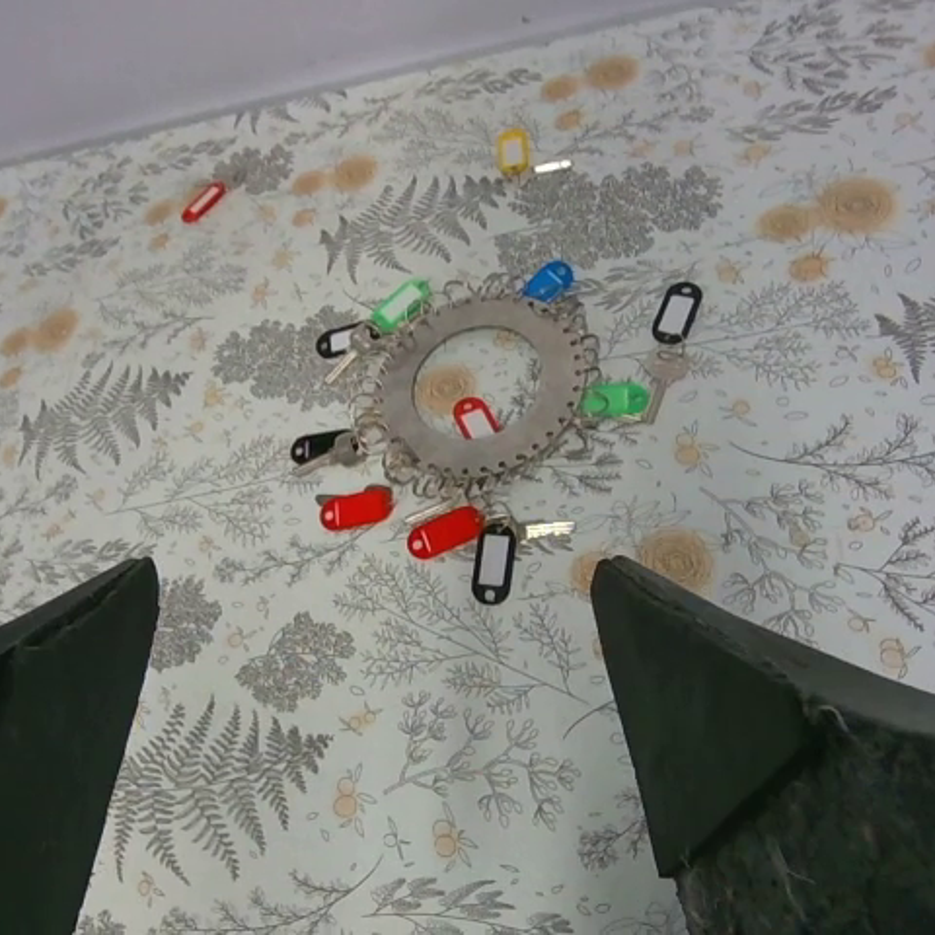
Query: Nudge the black-tagged key near column 497, row 544 a little leftward in the picture: are the black tag near column 674, row 320 and the black-tagged key near column 497, row 544 then further apart or closer together?
Result: Further apart
Query: Would a robot that believes the black tag near column 674, row 320 is further left than the black-tagged key near column 497, row 544 in this view be mistaken?
Result: Yes
Query: For 'the gripper does not have the green tag near column 604, row 400 on its ___ side' to be accurate in the camera view, which word goes in the blank, left or right?
Result: Left
Query: Sweeping your gaze up the frame from its lower edge, which would you notice first, the black-tagged key near column 497, row 544 or the green tag near column 604, row 400?
Result: The black-tagged key
